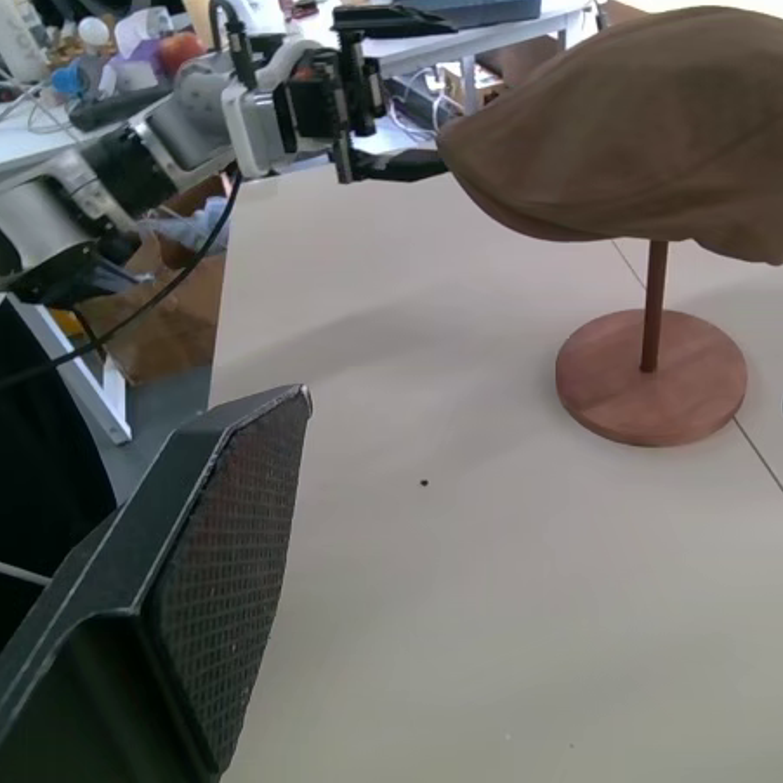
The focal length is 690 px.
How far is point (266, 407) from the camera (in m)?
0.087
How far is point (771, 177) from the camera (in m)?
0.354
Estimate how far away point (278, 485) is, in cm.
8.8
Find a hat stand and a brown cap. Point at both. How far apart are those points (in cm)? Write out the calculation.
Hat stand: at (669, 393), depth ~ 50.2 cm
Brown cap: at (710, 127), depth ~ 34.6 cm
Gap in the image plane ~ 14.4 cm
Depth gap = 50.2 - 34.6 = 15.6 cm
Straight-line distance = sqrt(gap in the image plane**2 + depth gap**2) = sqrt(14.4**2 + 15.6**2) = 21.2 cm
